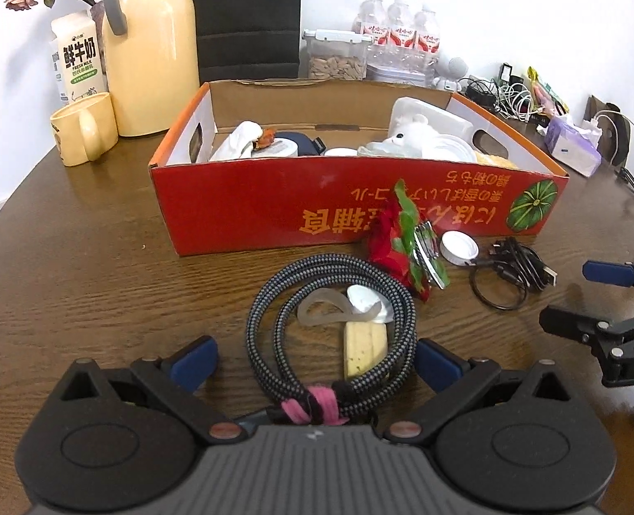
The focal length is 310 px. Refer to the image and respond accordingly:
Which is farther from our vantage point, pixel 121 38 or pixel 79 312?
pixel 121 38

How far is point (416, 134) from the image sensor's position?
0.798 feet

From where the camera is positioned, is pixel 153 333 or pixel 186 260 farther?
pixel 186 260

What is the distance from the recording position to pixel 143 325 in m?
0.159

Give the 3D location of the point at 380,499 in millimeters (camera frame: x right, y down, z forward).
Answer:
(11, 41, 39)

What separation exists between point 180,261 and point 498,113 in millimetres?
766

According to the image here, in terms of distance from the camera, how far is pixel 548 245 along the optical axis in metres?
0.239

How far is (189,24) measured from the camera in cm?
30.5

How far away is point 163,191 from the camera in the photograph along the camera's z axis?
15.7 cm

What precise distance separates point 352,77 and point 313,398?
1.714ft

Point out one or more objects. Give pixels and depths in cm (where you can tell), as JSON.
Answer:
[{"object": "clear ring", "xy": [318, 309]}, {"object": "coiled grey braided cable", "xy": [259, 320]}, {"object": "milk carton", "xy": [75, 58]}, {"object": "yellow block", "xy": [364, 346], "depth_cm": 14.7}, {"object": "white cap", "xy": [458, 248], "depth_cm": 20.8}, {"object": "red cardboard box", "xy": [244, 204], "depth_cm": 17.5}]

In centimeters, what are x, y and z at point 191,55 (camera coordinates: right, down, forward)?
(-17.6, -28.5, 33.8)

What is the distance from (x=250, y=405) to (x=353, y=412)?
5.0 cm

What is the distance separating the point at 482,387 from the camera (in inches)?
2.89

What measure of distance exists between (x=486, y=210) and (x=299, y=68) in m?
0.452

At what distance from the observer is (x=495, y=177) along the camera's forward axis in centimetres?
18.6

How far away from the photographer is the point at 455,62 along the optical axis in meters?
0.532

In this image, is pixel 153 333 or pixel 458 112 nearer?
pixel 153 333
